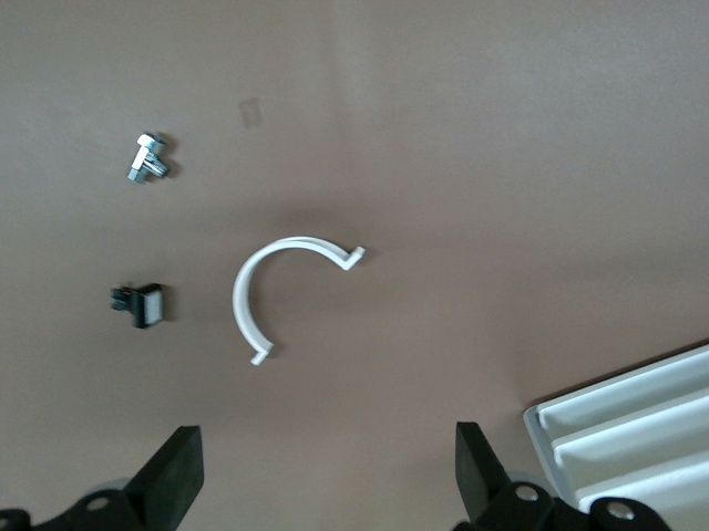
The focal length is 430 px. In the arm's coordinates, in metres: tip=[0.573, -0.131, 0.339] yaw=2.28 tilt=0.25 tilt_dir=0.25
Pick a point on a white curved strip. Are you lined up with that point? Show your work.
White curved strip: at (346, 259)
Where the gripper would land: (381, 232)
Error right in the image ≈ -0.039 m
Error up in the image ≈ -0.027 m
Image right, in the arm's axes = (cos(yaw), sin(yaw)) = (cos(2.28), sin(2.28)) = (-0.651, 0.759)
Image up, in the arm's axes = (-sin(yaw), cos(yaw)) = (-0.759, -0.651)
Move = error right · image right + error up · image up = -0.039 · (-0.651, 0.759) + (-0.027) · (-0.759, -0.651) = (0.046, -0.012) m
New position = tip + move = (0.573, -0.131) + (0.046, -0.012) = (0.619, -0.143) m
Length of the move = √(0.046² + (-0.012)²) = 0.048 m
Lined up (within 0.02 m)? 0.048 ≥ 0.02, so no
